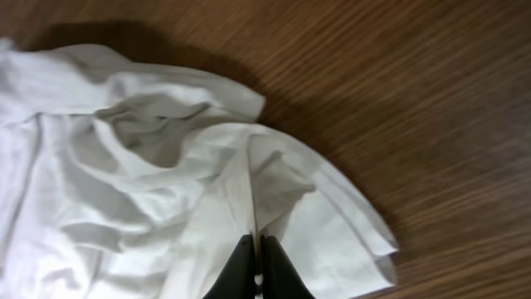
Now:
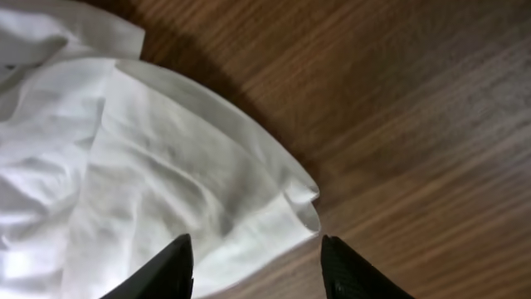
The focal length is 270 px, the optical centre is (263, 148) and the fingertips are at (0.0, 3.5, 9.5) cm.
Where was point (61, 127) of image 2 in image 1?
[192, 168]
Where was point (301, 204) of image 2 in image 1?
[381, 256]
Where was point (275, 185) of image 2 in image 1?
[359, 239]
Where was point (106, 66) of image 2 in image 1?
[241, 129]
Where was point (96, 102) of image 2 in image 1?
[222, 150]
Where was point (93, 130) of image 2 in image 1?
[214, 171]
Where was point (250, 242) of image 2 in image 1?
[327, 281]
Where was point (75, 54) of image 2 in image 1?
[216, 116]
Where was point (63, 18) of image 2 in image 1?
[213, 90]
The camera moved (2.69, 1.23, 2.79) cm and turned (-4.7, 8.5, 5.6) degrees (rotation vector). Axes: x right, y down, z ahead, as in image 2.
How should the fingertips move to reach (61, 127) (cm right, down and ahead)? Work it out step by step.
In image 1: (192, 168)
Lens distortion: small
With the camera's turn undone = (192, 168) rotated by (4.7, -8.5, -5.6) degrees = (149, 155)
Disparity in x = 149 − 61 = 88 px
Pixels from centre = 149 − 263 = -114 px
Depth = (focal length × move right − pixels from centre × move ahead) ÷ disparity = (270 × 2.69 − (-114) × 2.79) ÷ 88 = (726.3 − (-318.06)) ÷ 88 = 1044.36 ÷ 88 = 11.9 cm
Right of the camera = (x − centre x) × depth ÷ focal length = (61 − 263) × 11.9 ÷ 270 = -8.9 cm
Down from the camera = (y − centre y) × depth ÷ focal length = (127 − 148) × 11.9 ÷ 270 = -0.9 cm
From the fingertips = (right, down, depth) − fingertips = (-8.9, -0.9, 11.9) − (0.0, 3.5, 9.5) = (-8.9, -4.4, 2.4) cm
If I closed now, would that point be between the fingertips? no
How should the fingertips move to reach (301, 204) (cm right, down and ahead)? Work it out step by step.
In image 1: (381, 256)
Lens distortion: small
With the camera's turn undone = (381, 256) rotated by (4.7, -8.5, -5.6) degrees = (342, 217)
Disparity in x = 342 − 301 = 41 px
Pixels from centre = 342 − 263 = 79 px
Depth = (focal length × move right − pixels from centre × move ahead) ÷ disparity = (270 × 2.69 − 79 × 2.79) ÷ 41 = (726.3 − 220.41) ÷ 41 = 505.89 ÷ 41 = 12.3 cm
Right of the camera = (x − centre x) × depth ÷ focal length = (301 − 263) × 12.3 ÷ 270 = 1.7 cm
Down from the camera = (y − centre y) × depth ÷ focal length = (204 − 148) × 12.3 ÷ 270 = 2.6 cm
From the fingertips = (right, down, depth) − fingertips = (1.7, 2.6, 12.3) − (0.0, 3.5, 9.5) = (1.7, -0.9, 2.8) cm
If I closed now, would that point be between the fingertips? no
